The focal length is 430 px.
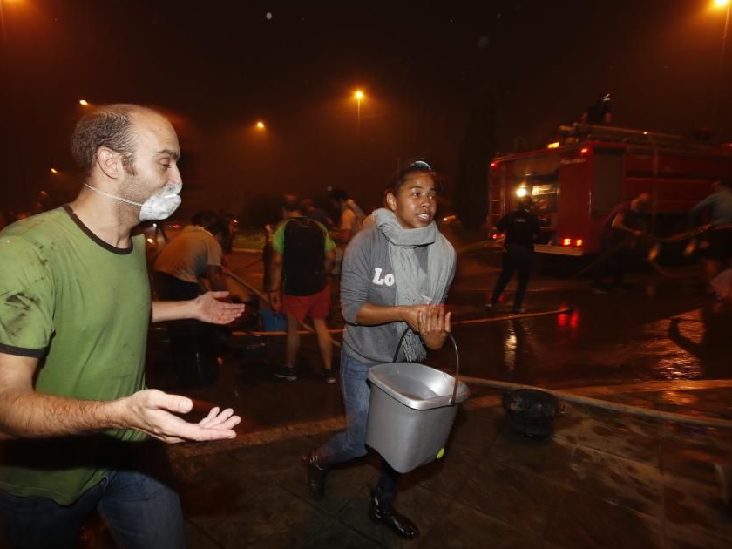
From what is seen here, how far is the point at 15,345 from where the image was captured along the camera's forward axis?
48.5 inches

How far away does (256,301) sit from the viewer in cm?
739

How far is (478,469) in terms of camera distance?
10.4ft

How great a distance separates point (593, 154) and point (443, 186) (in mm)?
9643

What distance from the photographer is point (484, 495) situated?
291cm

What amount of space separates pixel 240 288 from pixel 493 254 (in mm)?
10214

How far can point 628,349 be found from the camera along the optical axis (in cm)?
604

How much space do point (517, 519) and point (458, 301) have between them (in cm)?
644

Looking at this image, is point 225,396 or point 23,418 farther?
point 225,396

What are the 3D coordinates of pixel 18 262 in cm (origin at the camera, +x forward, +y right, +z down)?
(129, -108, -4)

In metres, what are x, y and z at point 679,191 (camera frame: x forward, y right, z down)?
(11.94, 8.58, -2.28)

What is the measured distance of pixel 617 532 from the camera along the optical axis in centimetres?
261

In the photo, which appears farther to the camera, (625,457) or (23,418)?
(625,457)

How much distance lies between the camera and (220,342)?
5.63 meters

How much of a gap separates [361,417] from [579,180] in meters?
10.2

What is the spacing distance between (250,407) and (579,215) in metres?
9.55

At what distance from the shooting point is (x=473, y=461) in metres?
3.27

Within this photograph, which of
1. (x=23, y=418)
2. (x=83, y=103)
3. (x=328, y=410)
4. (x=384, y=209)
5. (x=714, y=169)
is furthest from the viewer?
(x=714, y=169)

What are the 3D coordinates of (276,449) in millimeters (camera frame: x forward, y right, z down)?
(3419, -722, 1407)

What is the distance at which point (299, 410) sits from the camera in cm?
417

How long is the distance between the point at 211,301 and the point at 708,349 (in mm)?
6652

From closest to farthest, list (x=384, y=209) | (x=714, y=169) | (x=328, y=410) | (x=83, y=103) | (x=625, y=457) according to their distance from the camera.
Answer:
(x=83, y=103), (x=384, y=209), (x=625, y=457), (x=328, y=410), (x=714, y=169)

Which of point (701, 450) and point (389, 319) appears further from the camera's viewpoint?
point (701, 450)
